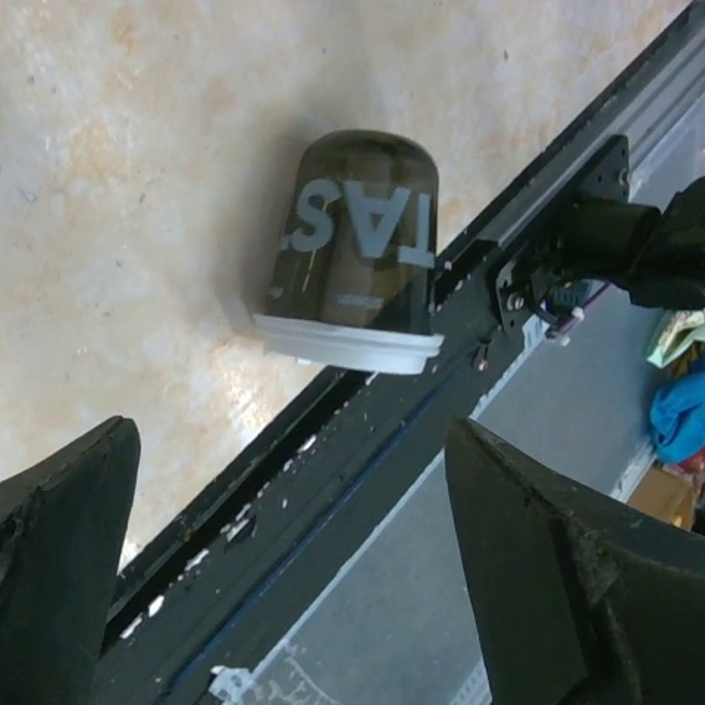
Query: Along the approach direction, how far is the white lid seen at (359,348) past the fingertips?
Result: 0.096m.
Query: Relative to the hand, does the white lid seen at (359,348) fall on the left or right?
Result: Right.
